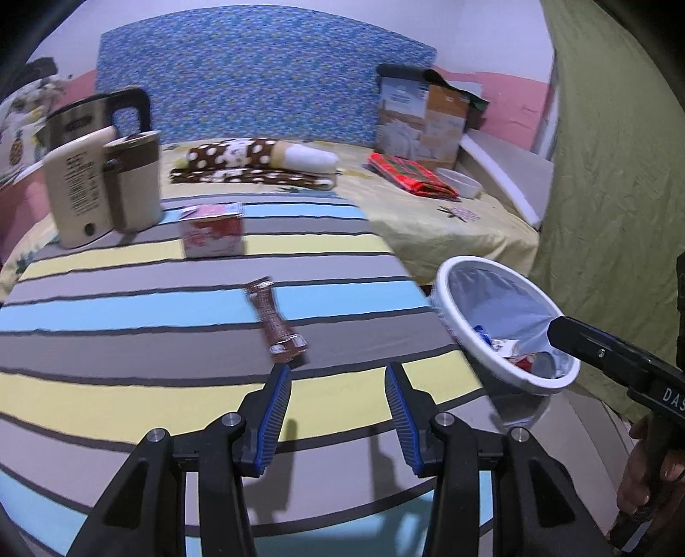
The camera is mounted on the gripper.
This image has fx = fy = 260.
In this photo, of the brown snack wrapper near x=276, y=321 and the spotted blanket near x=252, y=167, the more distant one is the spotted blanket.
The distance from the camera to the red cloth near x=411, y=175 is 0.870 m.
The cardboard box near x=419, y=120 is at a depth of 0.964 m.
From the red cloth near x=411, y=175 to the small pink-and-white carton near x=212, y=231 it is 0.835 m.
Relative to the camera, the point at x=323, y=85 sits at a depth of 1.047 m.
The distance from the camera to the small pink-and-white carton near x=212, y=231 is 0.244 m.
